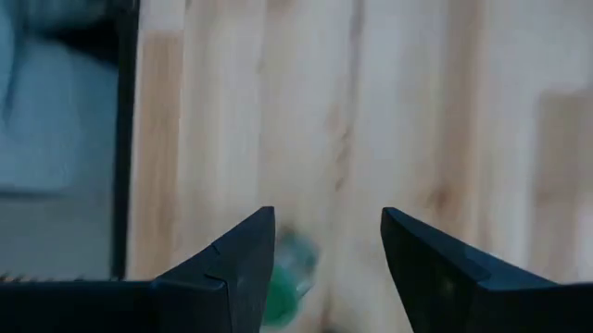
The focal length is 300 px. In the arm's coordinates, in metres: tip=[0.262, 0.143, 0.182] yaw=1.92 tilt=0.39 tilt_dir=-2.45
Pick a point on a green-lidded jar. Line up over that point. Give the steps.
Green-lidded jar: pixel (292, 277)
Going straight down, the gripper lands at: (338, 188)
Error right in the image ≈ -0.029 m
Error up in the image ≈ -0.052 m
Image right, in the arm's axes = (cos(yaw), sin(yaw)) = (cos(1.92), sin(1.92)) = (-0.342, 0.940)
Image up, in the arm's axes = (-sin(yaw), cos(yaw)) = (-0.940, -0.342)
Move = error right × image right + error up × image up = -0.029 × (-0.342, 0.940) + (-0.052) × (-0.940, -0.342) = (0.059, -0.009) m
New position = tip + move = (0.262, 0.143) + (0.059, -0.009) = (0.321, 0.134) m
Distance to move = √(0.059² + (-0.009)²) = 0.060 m
Lined up to begin with (within 0.02 m)? 0.060 ≥ 0.02, so no
